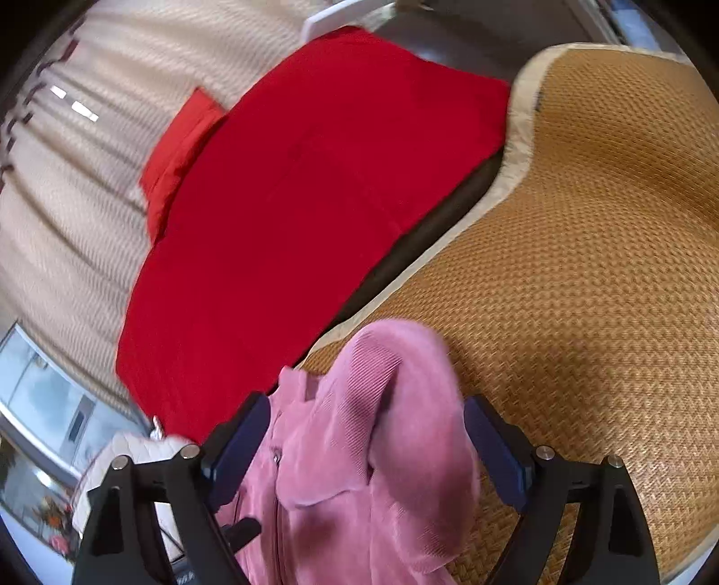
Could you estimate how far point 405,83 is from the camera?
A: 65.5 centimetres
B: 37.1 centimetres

B: 37.1 centimetres

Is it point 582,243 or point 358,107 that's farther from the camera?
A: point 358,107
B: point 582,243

A: point 358,107

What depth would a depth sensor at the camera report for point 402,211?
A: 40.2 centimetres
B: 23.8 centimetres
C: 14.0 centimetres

A: 40.2 centimetres

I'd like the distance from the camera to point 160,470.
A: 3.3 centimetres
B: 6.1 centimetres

B: 6.1 centimetres

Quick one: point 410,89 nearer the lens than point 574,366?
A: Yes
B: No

B: No

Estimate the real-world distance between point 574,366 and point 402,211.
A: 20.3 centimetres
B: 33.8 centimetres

B: 33.8 centimetres

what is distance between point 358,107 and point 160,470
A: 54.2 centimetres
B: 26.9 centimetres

A: 54.2 centimetres

